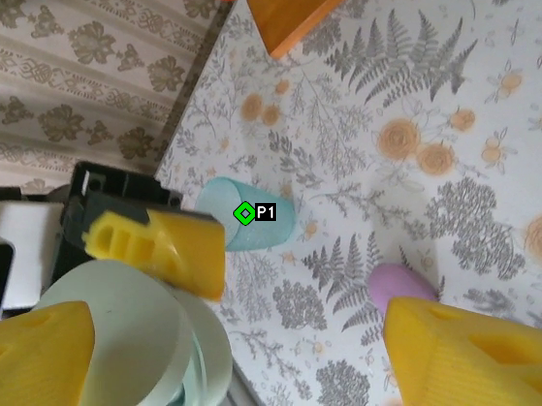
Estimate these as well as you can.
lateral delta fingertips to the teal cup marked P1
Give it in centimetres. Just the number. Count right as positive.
1

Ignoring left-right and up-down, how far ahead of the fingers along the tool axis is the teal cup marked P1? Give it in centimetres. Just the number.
24

